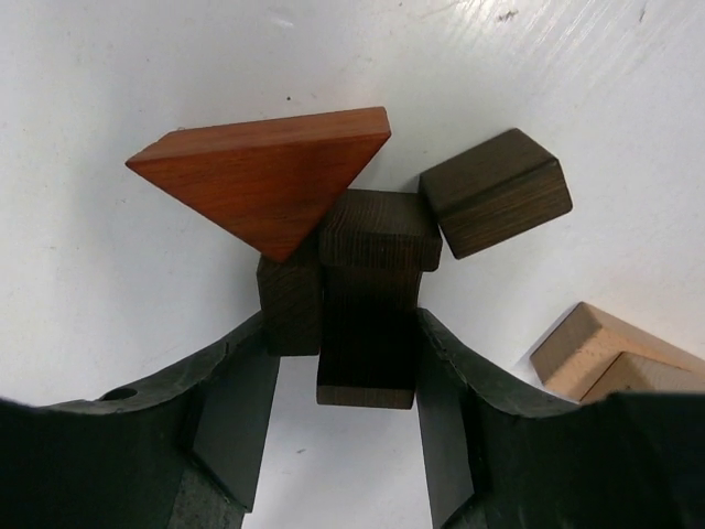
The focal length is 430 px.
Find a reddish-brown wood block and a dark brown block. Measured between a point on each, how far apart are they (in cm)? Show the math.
Reddish-brown wood block: at (266, 179), depth ≈ 10.3 cm
Dark brown block: at (502, 187), depth ≈ 10.1 cm
Gap across the image ≈ 5.6 cm
Depth gap = 10.3 - 10.1 = 0.2 cm
Total distance = sqrt(gap across the image^2 + depth gap^2) = sqrt(5.6^2 + 0.2^2) = 5.6 cm
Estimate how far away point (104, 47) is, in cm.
10.8
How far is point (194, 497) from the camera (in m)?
0.07
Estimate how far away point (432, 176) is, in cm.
11.9
